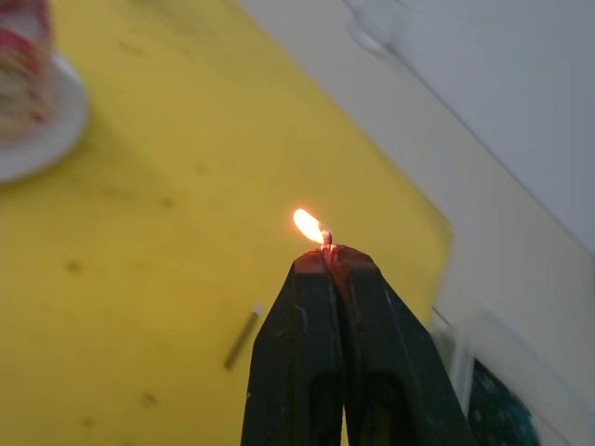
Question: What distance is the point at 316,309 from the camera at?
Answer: about 0.069 metres

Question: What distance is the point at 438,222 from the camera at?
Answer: about 0.339 metres

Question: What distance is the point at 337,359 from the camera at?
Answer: about 0.061 metres

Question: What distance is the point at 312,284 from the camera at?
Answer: about 0.076 metres

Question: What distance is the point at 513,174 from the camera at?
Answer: about 0.540 metres

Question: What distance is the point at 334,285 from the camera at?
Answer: about 0.079 metres

